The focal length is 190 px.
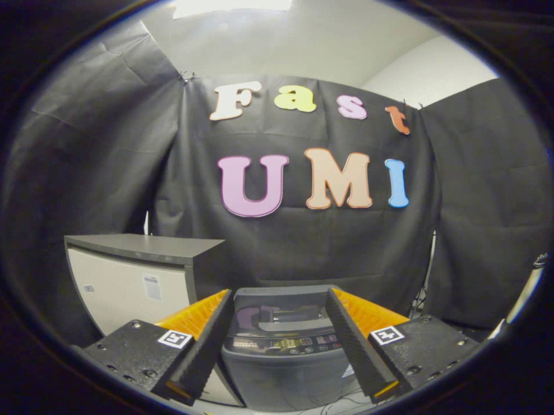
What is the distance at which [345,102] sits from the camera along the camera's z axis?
89.1 cm

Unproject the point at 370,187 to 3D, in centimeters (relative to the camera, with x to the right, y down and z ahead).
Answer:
(44.6, -11.6, 82.1)

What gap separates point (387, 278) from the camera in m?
0.78

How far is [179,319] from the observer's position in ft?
0.26

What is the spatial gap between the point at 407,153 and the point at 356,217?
1.997 feet

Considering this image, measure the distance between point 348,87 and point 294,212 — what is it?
3.297 ft

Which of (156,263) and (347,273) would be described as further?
(347,273)

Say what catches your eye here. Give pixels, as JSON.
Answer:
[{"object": "pale pole", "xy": [527, 291]}, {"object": "dark grey top-loading washing machine", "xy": [281, 351]}]

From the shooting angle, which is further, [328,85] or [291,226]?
[328,85]

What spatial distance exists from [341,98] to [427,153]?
0.68 meters

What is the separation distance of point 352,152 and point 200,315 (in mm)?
933

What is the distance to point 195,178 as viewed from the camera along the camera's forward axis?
769 mm

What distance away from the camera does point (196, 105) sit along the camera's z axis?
801mm

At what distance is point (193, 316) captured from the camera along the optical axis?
86mm

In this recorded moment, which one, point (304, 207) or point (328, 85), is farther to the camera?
point (328, 85)

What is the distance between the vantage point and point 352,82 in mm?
1417

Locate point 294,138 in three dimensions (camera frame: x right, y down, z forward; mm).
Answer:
(76, -370, 818)

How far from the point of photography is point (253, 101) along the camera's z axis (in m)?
0.83
